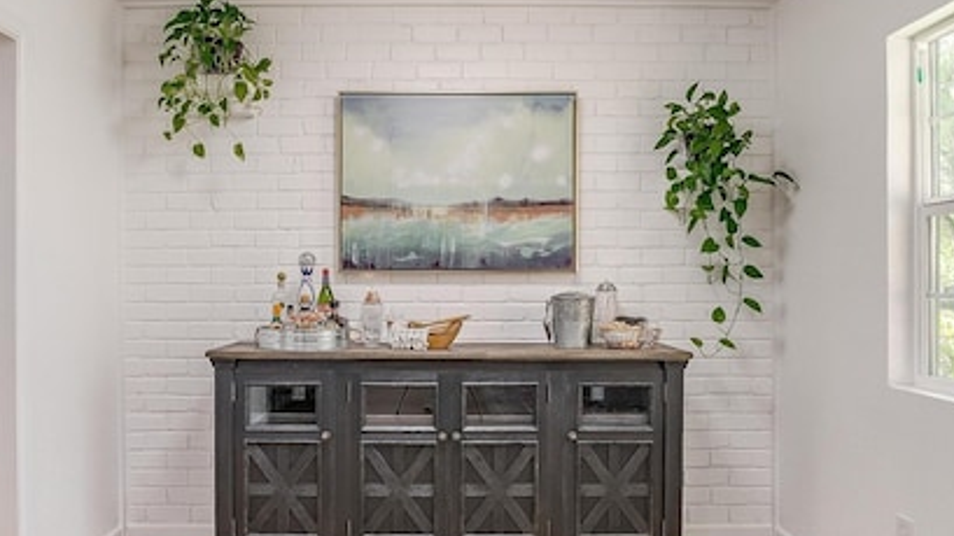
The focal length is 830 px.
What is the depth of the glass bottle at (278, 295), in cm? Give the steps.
Edges: (284, 271), (277, 325)
Physical size ≈ 24.0 cm
Apparent size = sqrt((284 - 277)^2 + (325 - 271)^2) = 54 px
Distance = focal length * physical size / apparent size = 830 * 24.0 / 54 = 368.9 cm
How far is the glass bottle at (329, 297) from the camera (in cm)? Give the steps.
Edges: (328, 268), (327, 319)
Physical size ≈ 22.7 cm
Apparent size = sqrt((328 - 327)^2 + (319 - 268)^2) = 51 px
Distance = focal length * physical size / apparent size = 830 * 22.7 / 51 = 369.4 cm
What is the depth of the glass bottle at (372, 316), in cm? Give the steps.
Edges: (372, 289), (372, 344)
Physical size ≈ 24.3 cm
Apparent size = 344 - 289 = 55 px
Distance = focal length * physical size / apparent size = 830 * 24.3 / 55 = 366.7 cm
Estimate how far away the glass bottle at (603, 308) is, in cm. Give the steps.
Edges: (602, 281), (600, 343)
Physical size ≈ 27.8 cm
Apparent size = sqrt((602 - 600)^2 + (343 - 281)^2) = 62 px
Distance = focal length * physical size / apparent size = 830 * 27.8 / 62 = 372.2 cm
